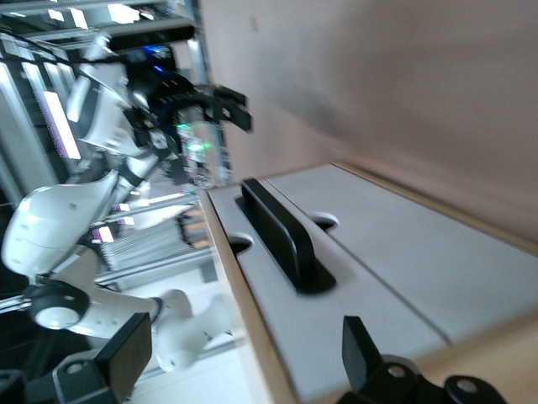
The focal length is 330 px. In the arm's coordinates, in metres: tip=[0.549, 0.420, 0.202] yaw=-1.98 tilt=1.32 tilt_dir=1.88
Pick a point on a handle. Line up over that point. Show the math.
Handle: at (298, 268)
Spot straight below the gripper: (531, 224)
Gap right in the image ≈ -0.035 m
Gap up in the image ≈ -0.027 m
Image right, in the arm's axes = (cos(yaw), sin(yaw)) = (cos(-1.98), sin(-1.98)) = (-0.398, -0.917)
Image up, in the arm's axes = (-sin(yaw), cos(yaw)) = (0.917, -0.398)
Move = gap right × image right + gap up × image up = -0.035 × (-0.398, -0.917) + (-0.027) × (0.917, -0.398) = (-0.011, 0.043) m
New position = tip + move = (0.549, 0.420) + (-0.011, 0.043) = (0.538, 0.463) m
Distance to move = √((-0.011)² + 0.043²) = 0.044 m
Lined up before the move (within 0.02 m)? 0.044 ≥ 0.02, so no
